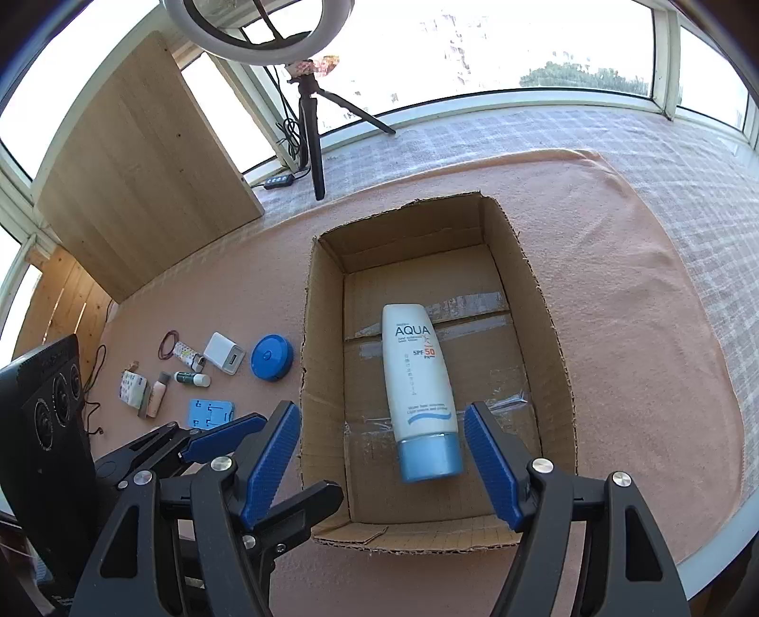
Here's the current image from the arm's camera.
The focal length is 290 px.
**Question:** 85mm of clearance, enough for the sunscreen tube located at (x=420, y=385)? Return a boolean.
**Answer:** True

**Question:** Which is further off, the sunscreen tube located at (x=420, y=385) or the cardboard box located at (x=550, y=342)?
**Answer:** sunscreen tube

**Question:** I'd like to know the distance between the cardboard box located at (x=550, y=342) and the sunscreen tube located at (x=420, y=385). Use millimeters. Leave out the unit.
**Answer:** 94

